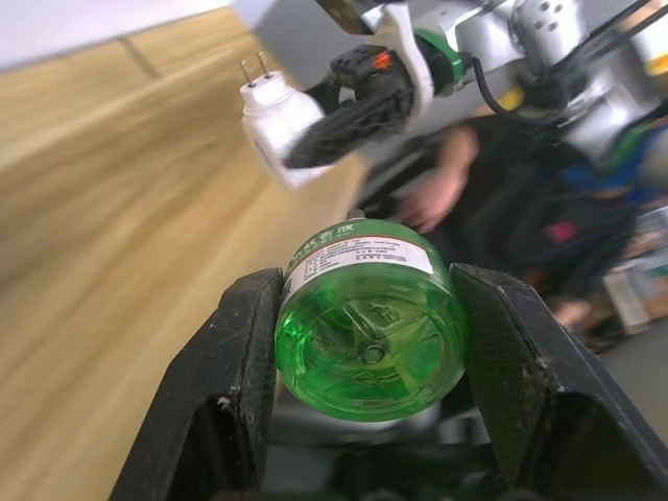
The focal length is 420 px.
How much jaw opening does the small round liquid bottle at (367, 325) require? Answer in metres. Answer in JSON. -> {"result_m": 0.037}
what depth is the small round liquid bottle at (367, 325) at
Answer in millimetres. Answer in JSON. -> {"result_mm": 83}
